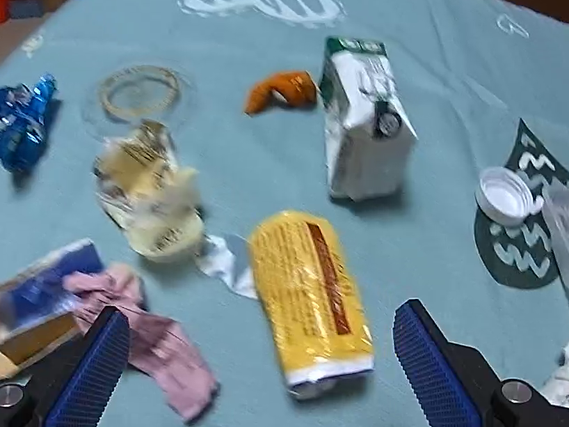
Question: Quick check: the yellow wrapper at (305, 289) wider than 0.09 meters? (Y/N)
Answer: N.

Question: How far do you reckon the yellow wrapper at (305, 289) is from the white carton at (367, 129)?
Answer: 0.081 meters.

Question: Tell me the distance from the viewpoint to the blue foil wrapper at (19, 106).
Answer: 0.246 meters.

